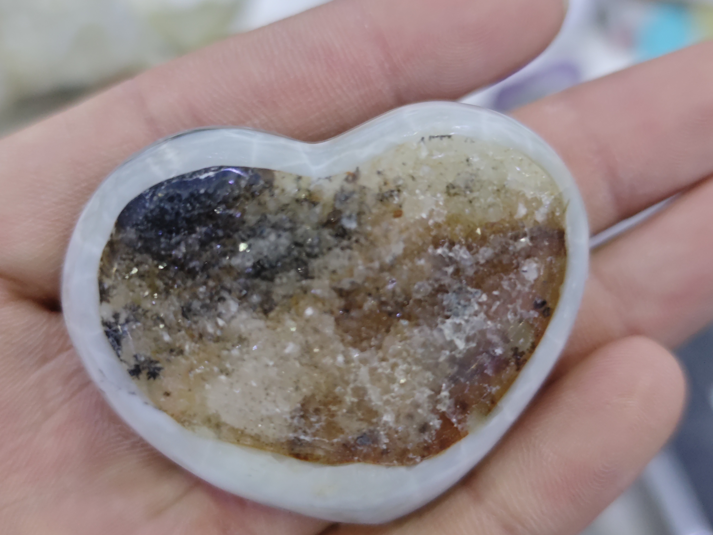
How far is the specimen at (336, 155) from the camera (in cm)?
9.6
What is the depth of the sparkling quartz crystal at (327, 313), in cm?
9.6
